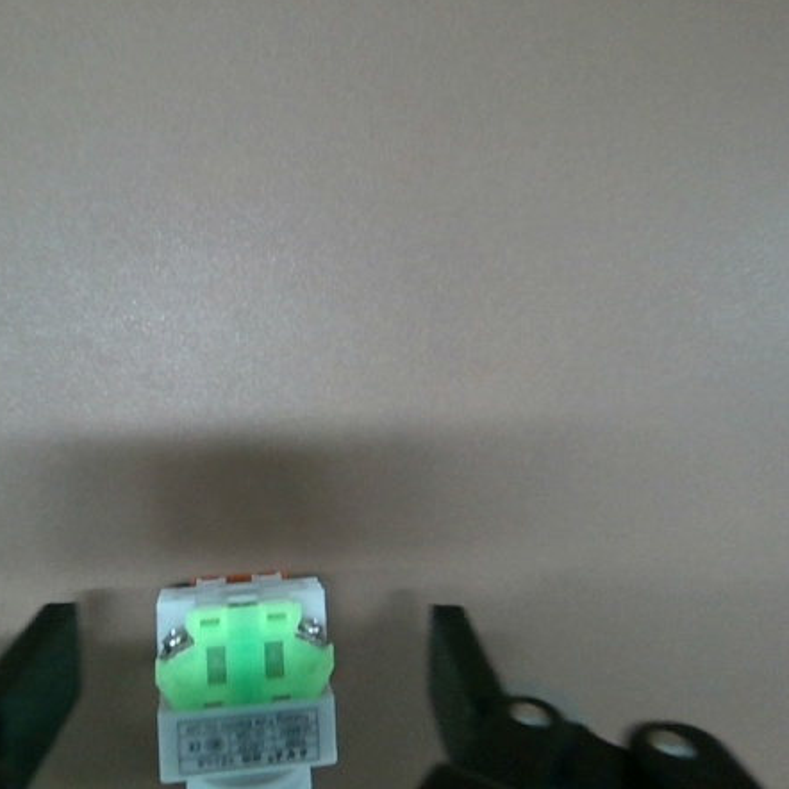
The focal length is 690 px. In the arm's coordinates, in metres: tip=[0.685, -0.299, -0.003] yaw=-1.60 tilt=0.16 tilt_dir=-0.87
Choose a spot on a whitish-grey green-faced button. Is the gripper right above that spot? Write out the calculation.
Whitish-grey green-faced button: at (247, 684)
Where the gripper would land: (254, 630)
Gap right in the image ≈ -0.003 m
Gap up in the image ≈ -0.006 m
Image right, in the arm's axes = (cos(yaw), sin(yaw)) = (cos(-1.60), sin(-1.60)) = (-0.029, -1.000)
Image up, in the arm's axes = (-sin(yaw), cos(yaw)) = (1.000, -0.029)
Move = gap right × image right + gap up × image up = -0.003 × (-0.029, -1.000) + (-0.006) × (1.000, -0.029) = (-0.006, 0.003) m
Target = tip + move = (0.685, -0.299) + (-0.006, 0.003) = (0.679, -0.296) m
Length of the move = √((-0.006)² + 0.003²) = 0.007 m
Lined up (within 0.02 m)? 0.007 < 0.02, so yes
